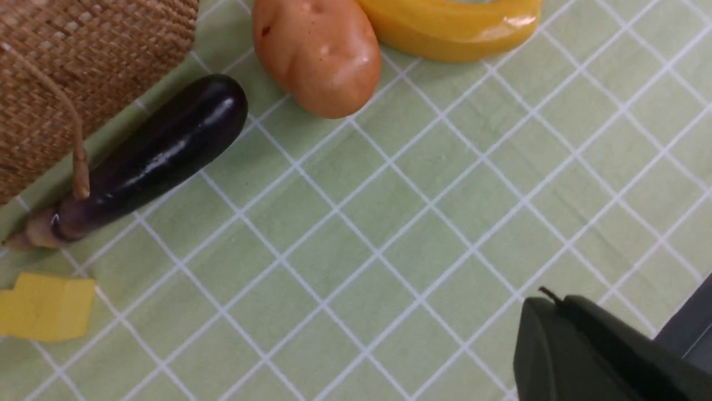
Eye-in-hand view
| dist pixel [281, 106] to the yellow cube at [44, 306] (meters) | 0.181 |
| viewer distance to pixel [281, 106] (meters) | 0.334 |
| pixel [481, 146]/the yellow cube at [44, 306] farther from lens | pixel [481, 146] |
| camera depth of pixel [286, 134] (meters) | 0.330 |
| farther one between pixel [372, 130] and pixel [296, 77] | pixel [372, 130] |
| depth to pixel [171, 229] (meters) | 0.314 |
